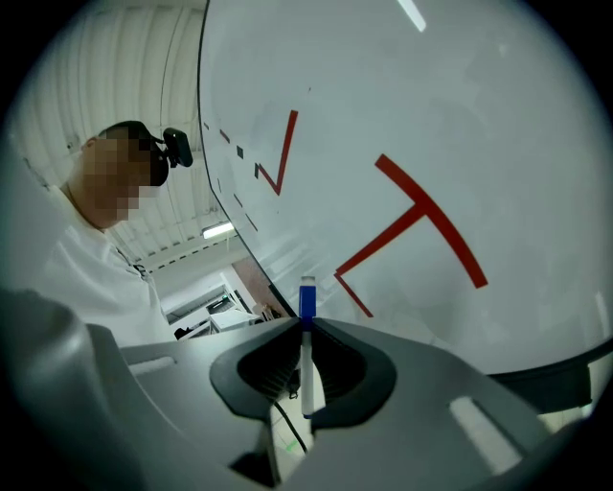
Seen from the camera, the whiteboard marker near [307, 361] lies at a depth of 10.1 cm.
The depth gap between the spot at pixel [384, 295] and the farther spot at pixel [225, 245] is 246.8 cm.
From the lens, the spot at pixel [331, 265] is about 19.5 cm away.
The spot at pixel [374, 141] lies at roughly 8.5 cm from the camera.
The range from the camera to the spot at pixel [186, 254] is 200.1 cm.
